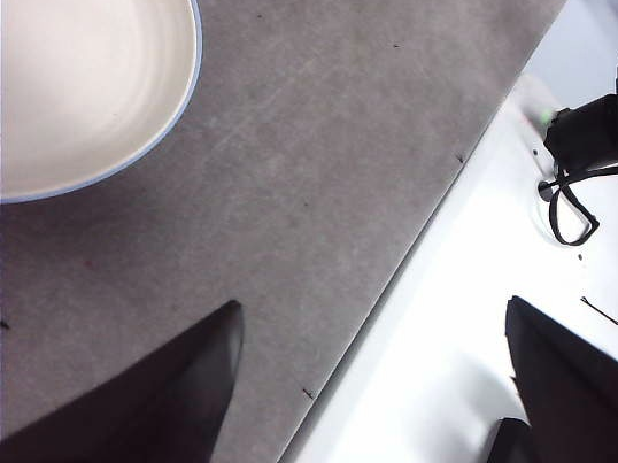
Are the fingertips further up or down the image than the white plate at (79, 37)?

Down.

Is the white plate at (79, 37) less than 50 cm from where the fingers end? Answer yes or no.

Yes.

